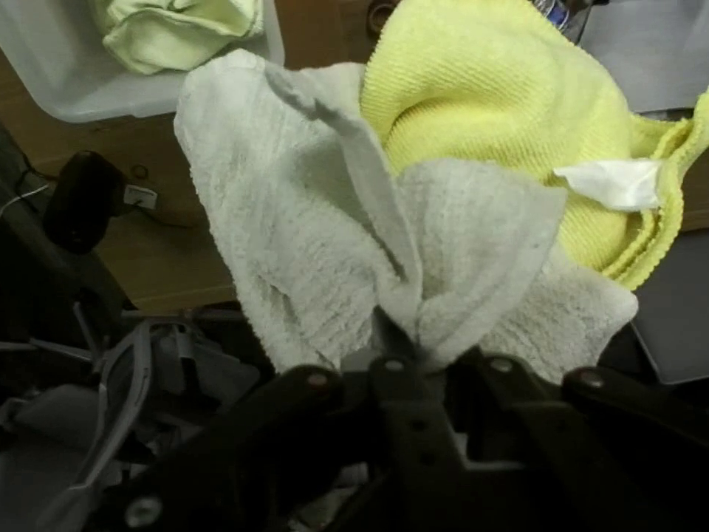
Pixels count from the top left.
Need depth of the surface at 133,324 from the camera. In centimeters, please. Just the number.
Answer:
249.3
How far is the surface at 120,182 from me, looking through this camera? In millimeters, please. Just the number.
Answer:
1048
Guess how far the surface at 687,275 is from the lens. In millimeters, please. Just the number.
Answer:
1359
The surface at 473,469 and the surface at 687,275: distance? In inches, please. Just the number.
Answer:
58.4
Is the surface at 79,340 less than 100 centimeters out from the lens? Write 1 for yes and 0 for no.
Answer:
0
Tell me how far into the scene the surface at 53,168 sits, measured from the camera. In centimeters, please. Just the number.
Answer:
103.0
